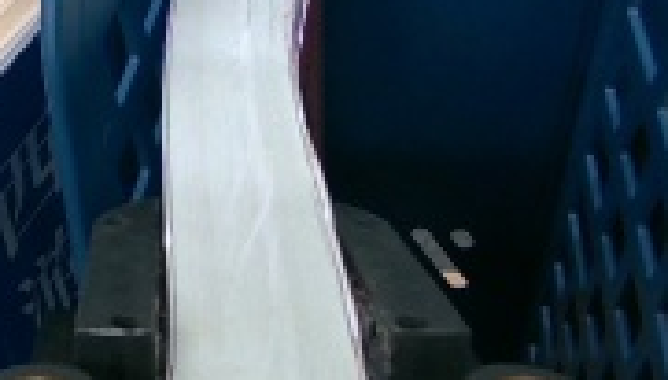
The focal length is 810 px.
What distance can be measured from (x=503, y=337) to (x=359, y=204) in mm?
68

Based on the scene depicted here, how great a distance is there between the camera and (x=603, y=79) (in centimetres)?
17.4

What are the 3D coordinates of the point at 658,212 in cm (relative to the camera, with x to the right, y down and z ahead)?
(5.1, 0.4, 14.2)

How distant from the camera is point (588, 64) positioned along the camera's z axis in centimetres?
18.5

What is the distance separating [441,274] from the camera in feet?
0.812

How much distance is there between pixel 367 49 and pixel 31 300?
95mm

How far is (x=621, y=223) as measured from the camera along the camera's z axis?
6.36 inches

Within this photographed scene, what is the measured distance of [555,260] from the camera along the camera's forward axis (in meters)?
0.214

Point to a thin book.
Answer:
(249, 326)

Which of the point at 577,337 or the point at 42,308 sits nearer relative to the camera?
the point at 42,308

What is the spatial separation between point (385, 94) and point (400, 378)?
0.130 meters

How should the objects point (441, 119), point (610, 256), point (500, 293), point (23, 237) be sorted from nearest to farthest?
point (23, 237) → point (610, 256) → point (441, 119) → point (500, 293)

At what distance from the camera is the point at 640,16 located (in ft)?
0.515

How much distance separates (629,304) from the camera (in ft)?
0.508

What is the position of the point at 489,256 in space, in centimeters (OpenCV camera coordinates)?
(4.2, 1.9, 23.9)

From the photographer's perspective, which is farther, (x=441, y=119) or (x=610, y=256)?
(x=441, y=119)

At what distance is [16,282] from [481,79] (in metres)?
0.115

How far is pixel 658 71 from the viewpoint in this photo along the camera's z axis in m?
0.142
